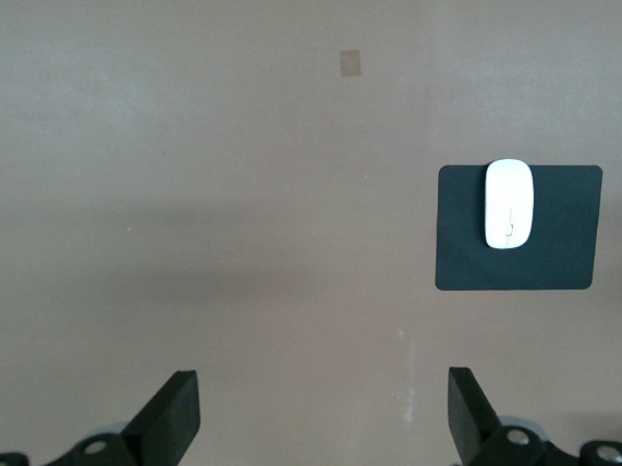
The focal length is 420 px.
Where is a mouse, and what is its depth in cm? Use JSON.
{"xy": [509, 193], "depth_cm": 51.1}
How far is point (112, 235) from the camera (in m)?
0.534
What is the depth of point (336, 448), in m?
0.591
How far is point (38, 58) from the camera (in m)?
0.495
